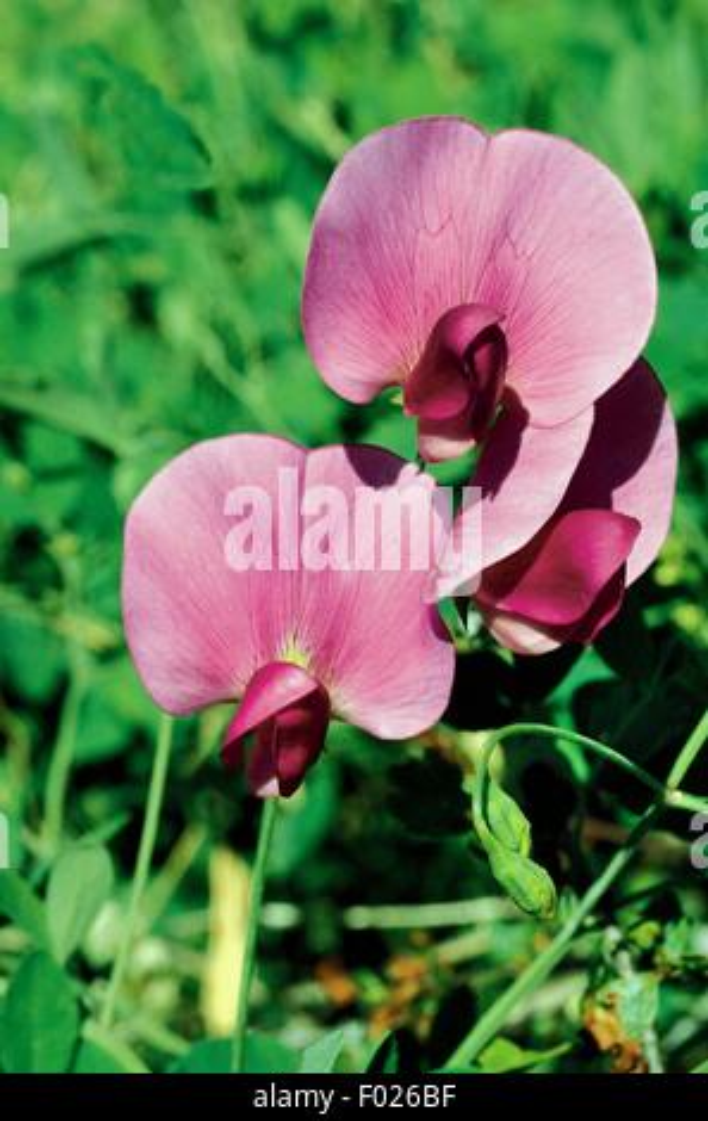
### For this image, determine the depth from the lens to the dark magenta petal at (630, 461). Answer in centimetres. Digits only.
18.6

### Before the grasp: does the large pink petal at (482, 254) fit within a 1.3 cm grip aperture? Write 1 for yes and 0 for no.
0

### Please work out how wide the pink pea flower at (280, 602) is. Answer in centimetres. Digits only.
2.6

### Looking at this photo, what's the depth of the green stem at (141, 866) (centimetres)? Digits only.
21.5

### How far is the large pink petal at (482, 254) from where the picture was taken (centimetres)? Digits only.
17.9

